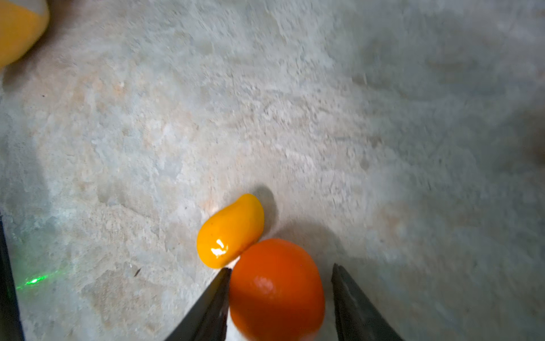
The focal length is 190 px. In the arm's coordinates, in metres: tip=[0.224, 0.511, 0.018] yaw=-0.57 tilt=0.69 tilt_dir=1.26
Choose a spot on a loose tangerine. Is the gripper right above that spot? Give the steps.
Loose tangerine: at (274, 291)
Going straight down, the gripper lands at: (278, 278)
Offset right in the picture ≈ 0.003 m
Offset up in the picture ≈ 0.003 m
Picture right, in the arm's axes = (cos(yaw), sin(yaw)) = (cos(-0.57), sin(-0.57)) = (0.842, -0.540)
Picture up, in the arm's axes = (-sin(yaw), cos(yaw)) = (0.540, 0.842)
Move = offset right × picture right + offset up × picture up = 0.003 × (0.842, -0.540) + 0.003 × (0.540, 0.842) = (0.004, 0.001) m
New position = tip + move = (0.224, 0.511) + (0.004, 0.001) = (0.228, 0.512) m
Length of the move = √(0.004² + 0.001²) = 0.004 m
Lined up (within 0.02 m)? 0.004 < 0.02, so yes
